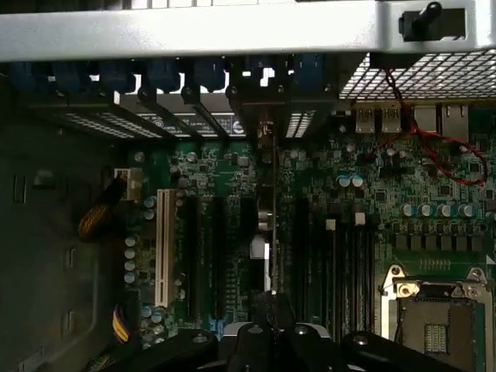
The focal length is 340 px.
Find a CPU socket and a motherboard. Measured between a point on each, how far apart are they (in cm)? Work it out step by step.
CPU socket: pixel (437, 325), depth ≈ 23.8 cm
Motherboard: pixel (382, 214), depth ≈ 24.7 cm
Difference in the image plane ≈ 8.6 cm
Depth difference = 24.7 - 23.8 = 0.9 cm
Distance = sqrt(difference in the image plane^2 + depth difference^2) = sqrt(8.6^2 + 0.9^2) = 8.6 cm
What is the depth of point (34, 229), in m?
0.17
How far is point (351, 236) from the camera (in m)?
0.24
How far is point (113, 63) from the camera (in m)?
0.14
